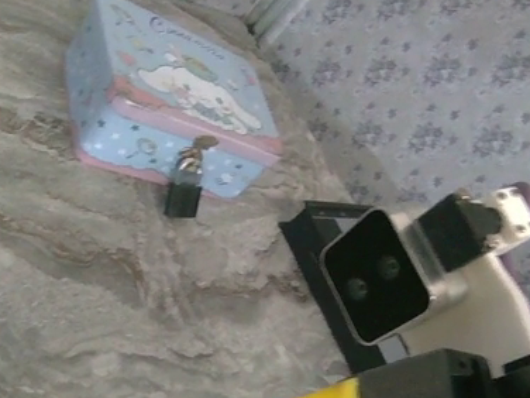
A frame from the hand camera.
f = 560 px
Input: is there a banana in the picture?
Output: no, there isn't one
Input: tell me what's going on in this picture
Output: a light blue and pink cartoon box with a padlock on its front sits on a marbled surface by a floral wall, with some robot or gripper hardware at the lower right.
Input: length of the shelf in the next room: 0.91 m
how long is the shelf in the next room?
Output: the shelf in the next room is 0.91 m long.
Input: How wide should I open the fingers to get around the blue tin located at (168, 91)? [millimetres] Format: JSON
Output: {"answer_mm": 199}
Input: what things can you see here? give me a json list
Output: ["blue and pink cartoon box", "padlock", "marbled surface", "floral wallpaper", "black and silver device with two round lenses"]
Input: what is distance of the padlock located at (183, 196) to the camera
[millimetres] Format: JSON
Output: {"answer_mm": 471}
